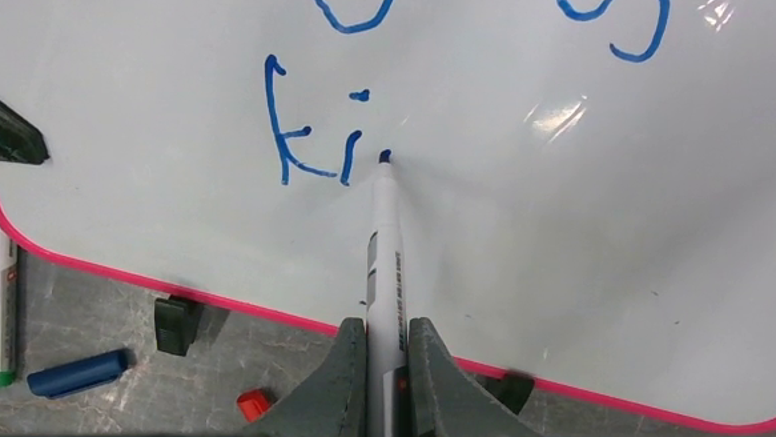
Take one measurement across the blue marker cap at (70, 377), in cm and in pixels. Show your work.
Real span ≈ 4.4 cm
Edge pixels: (30, 389), (128, 362)
Span in pixels = √((128 − 30)² + (389 − 362)²) = 102 px
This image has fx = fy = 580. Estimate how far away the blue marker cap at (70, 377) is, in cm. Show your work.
Distance from the camera = focal length × real span / span in pixels = 580 × 4.4 / 102 = 25.0 cm
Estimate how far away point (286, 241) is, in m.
0.221
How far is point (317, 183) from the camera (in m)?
0.199
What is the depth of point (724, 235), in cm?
18.5
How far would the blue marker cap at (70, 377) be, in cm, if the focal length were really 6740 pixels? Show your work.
Distance from the camera = focal length × real span / span in pixels = 6740 × 4.4 / 102 = 290.7 cm
